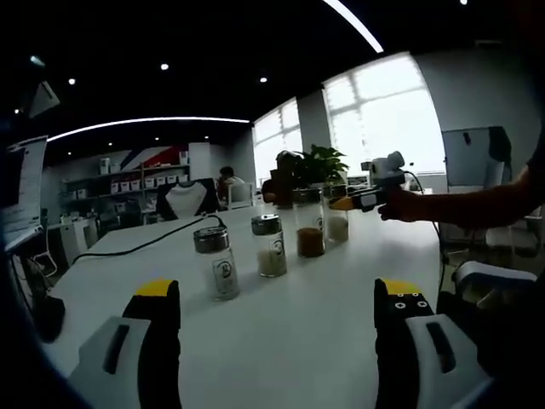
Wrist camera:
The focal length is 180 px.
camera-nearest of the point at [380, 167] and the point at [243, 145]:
point at [380, 167]
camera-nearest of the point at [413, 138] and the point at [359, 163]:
point at [413, 138]
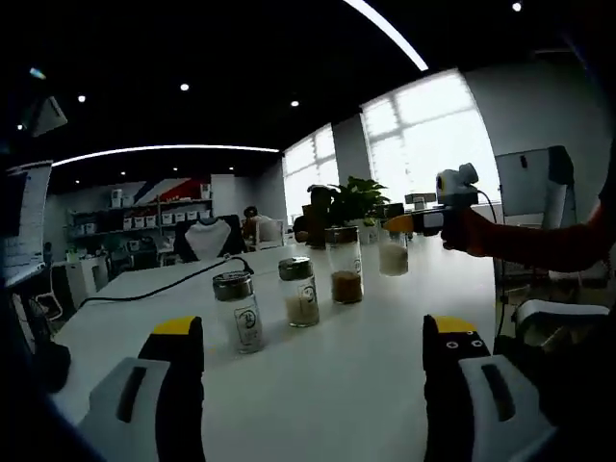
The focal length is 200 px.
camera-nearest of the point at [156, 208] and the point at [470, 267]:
point at [470, 267]
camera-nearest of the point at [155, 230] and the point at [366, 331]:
point at [366, 331]
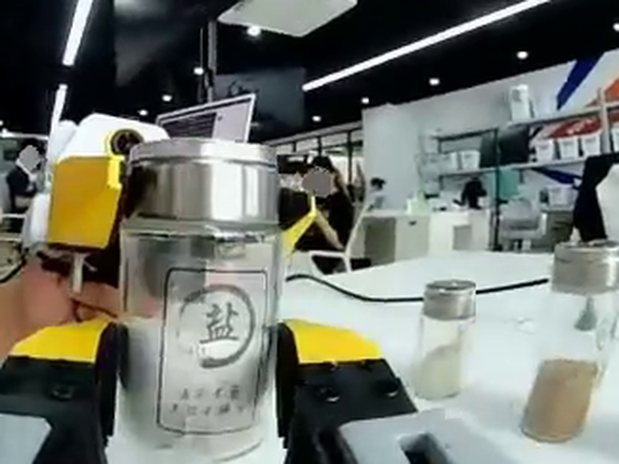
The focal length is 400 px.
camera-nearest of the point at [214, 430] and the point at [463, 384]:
point at [214, 430]
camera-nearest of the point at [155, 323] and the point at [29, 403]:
point at [29, 403]
